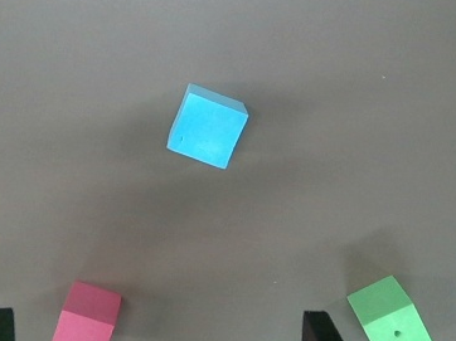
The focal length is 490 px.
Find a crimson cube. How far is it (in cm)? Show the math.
Position in the image: (88, 324)
Edges: (59, 315), (112, 332)
Size in pixels = √((112 - 59)² + (332 - 315)²) = 56 px
Real size ≈ 6.0 cm
Distance from the camera = focal length × real size / size in pixels = 490 × 6.0 / 56 = 52.5 cm
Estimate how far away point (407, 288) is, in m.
0.58
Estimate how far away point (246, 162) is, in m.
0.54
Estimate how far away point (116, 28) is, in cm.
50.0
